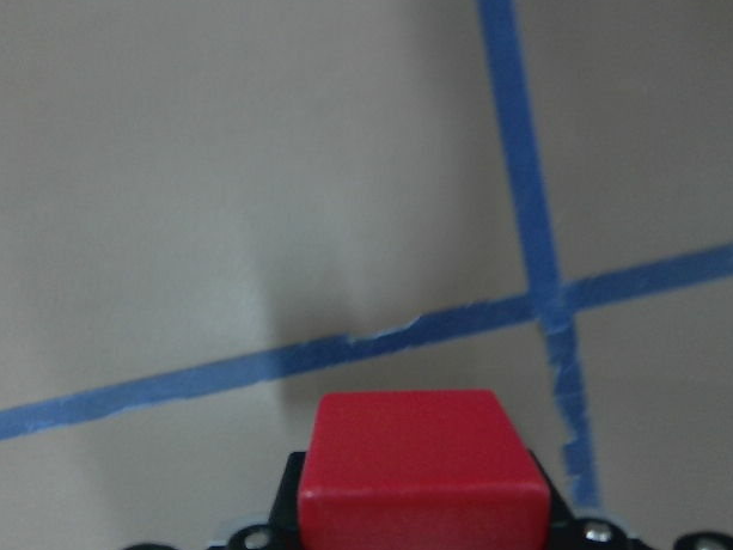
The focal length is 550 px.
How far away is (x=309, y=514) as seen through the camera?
10.6 cm

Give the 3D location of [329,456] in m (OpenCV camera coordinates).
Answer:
(-0.008, 0.039, 0.118)

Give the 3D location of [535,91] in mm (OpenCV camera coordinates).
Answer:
(48, -52, 159)

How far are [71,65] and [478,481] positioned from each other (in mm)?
157

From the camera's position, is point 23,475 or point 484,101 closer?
point 484,101

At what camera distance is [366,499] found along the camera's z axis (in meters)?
0.106

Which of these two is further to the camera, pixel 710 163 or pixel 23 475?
pixel 23 475

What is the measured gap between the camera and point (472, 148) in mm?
162

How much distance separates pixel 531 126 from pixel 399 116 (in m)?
0.038

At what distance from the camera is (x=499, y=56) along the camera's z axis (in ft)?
0.517

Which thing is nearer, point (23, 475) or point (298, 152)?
point (298, 152)

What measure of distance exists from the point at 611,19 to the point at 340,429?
0.437ft

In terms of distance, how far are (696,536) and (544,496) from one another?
27 mm

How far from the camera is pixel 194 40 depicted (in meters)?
0.159

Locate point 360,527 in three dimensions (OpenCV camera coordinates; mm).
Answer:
(-1, 49, 106)

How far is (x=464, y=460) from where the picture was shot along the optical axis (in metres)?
0.115

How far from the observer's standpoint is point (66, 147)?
165mm

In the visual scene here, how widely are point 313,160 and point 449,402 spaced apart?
0.259 ft

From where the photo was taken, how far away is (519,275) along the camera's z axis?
168 mm

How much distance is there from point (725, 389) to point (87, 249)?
7.96 inches

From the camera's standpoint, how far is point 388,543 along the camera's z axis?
0.348 feet
